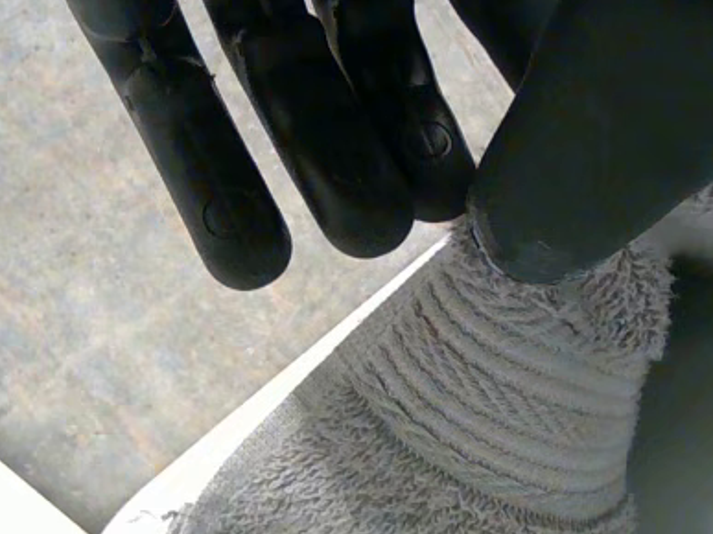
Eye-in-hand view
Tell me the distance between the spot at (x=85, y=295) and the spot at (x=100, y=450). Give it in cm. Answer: Looks like 14.6 cm.
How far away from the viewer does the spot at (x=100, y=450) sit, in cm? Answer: It's roughly 69.7 cm from the lens.
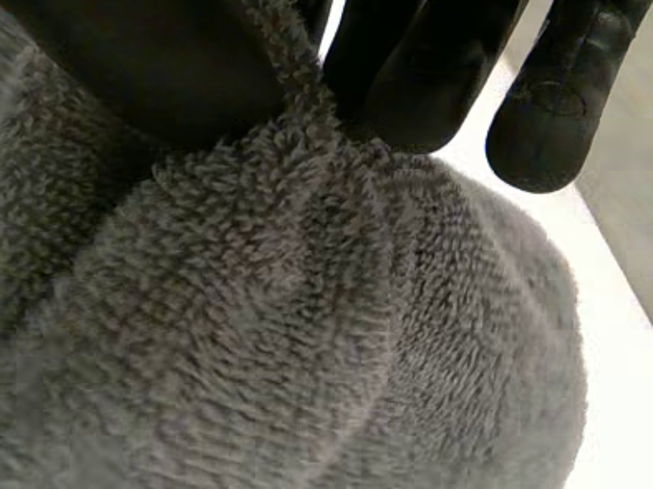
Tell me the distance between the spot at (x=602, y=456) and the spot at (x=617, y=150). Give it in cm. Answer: Looks like 43.0 cm.
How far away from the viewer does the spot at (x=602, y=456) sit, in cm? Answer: It's roughly 41.6 cm from the lens.
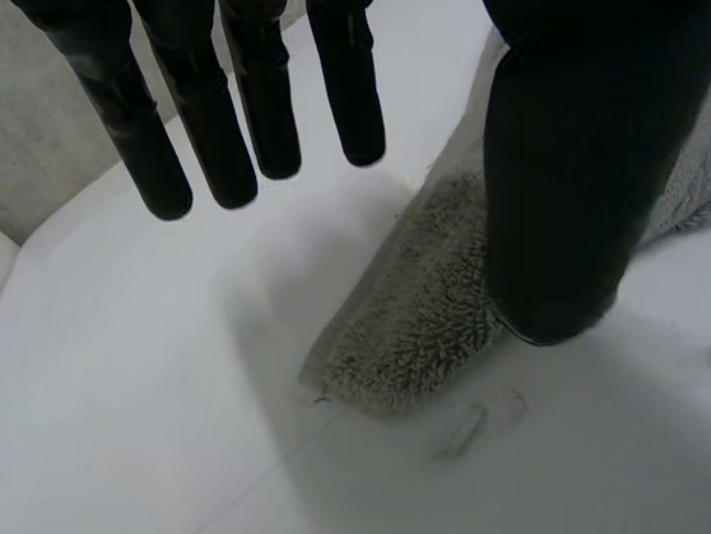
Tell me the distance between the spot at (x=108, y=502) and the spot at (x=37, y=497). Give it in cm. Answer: Looks like 5.4 cm.
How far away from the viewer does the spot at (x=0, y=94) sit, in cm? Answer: It's roughly 51.6 cm from the lens.
